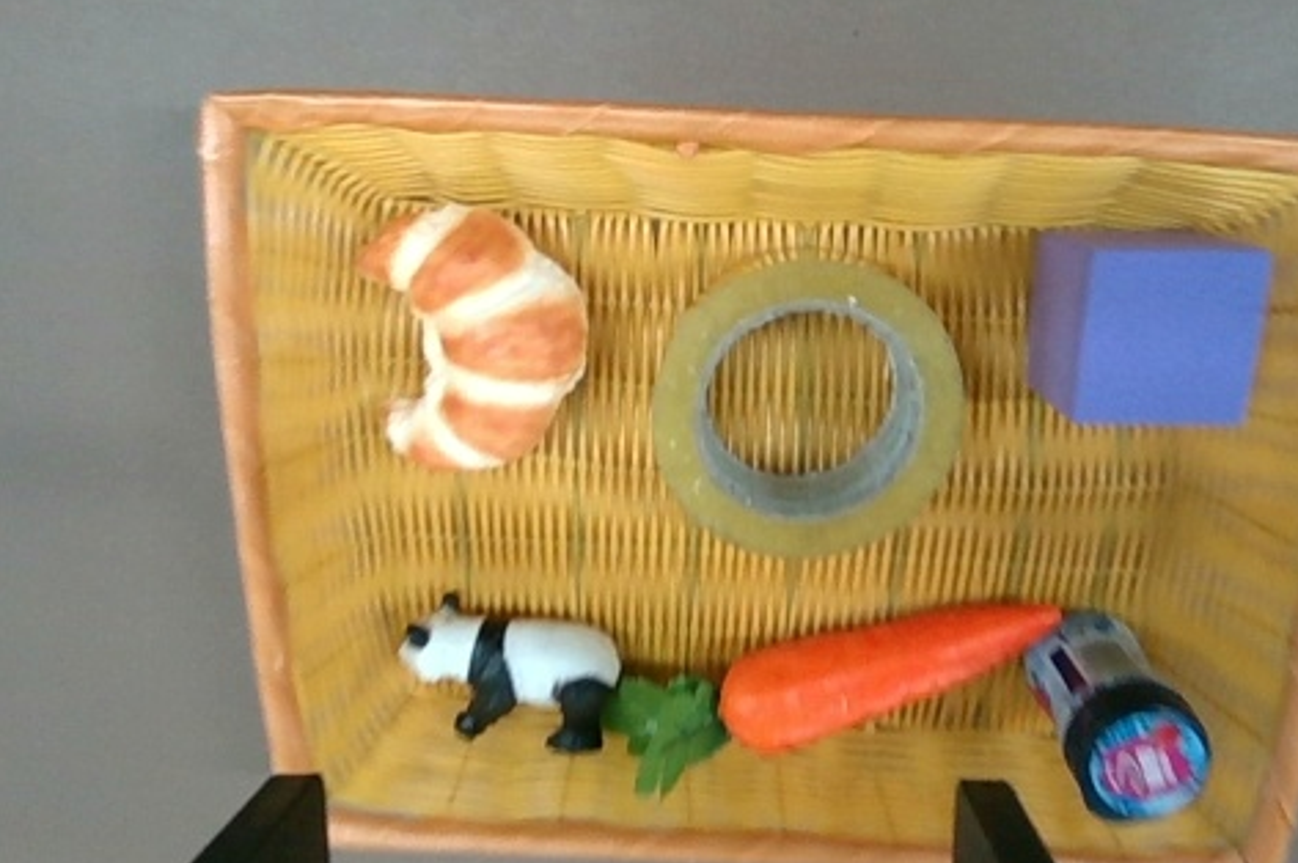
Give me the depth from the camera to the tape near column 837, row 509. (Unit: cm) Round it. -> 39 centimetres
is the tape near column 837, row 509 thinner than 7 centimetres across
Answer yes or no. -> no
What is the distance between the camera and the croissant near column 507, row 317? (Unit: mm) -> 374 millimetres
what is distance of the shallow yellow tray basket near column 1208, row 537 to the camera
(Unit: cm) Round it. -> 43 centimetres
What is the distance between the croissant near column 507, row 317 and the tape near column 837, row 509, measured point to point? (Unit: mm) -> 138 millimetres
